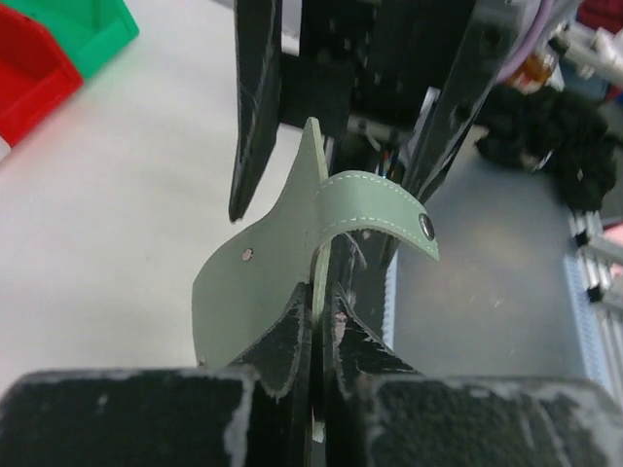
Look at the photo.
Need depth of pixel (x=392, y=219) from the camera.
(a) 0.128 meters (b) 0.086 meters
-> a
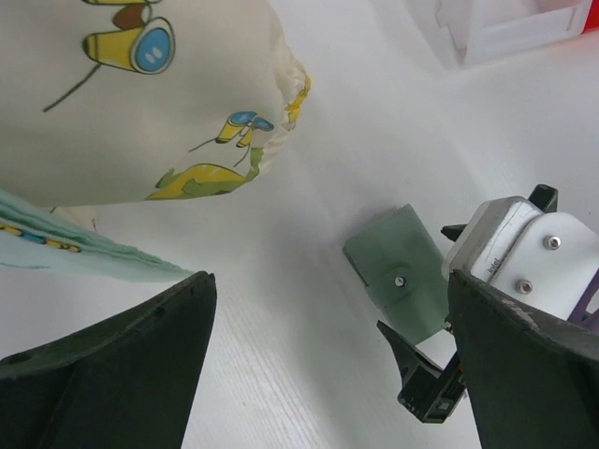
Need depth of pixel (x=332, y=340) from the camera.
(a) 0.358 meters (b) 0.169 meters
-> a
